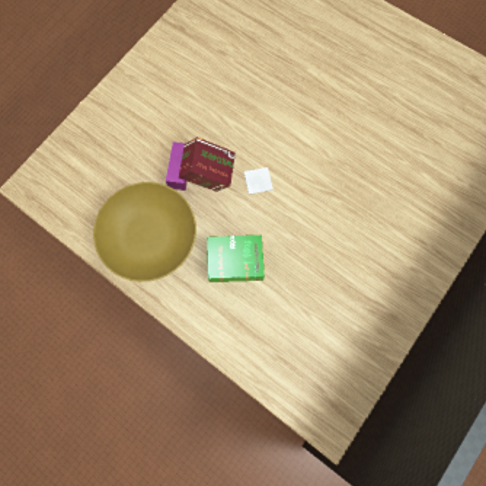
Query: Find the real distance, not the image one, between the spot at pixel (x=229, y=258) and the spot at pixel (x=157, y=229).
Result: 14.9 centimetres.
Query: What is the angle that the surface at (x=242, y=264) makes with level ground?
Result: 0 degrees.
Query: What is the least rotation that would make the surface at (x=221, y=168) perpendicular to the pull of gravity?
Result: 34 degrees.
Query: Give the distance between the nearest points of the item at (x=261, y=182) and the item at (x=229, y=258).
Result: 8.9 centimetres.
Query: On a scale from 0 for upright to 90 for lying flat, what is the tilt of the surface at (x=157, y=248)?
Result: 89 degrees.
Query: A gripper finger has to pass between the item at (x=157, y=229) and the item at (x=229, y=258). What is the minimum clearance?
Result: 1.9 centimetres.
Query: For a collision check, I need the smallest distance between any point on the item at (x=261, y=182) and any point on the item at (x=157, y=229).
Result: 11.8 centimetres.
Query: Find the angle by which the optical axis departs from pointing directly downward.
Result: 15 degrees.
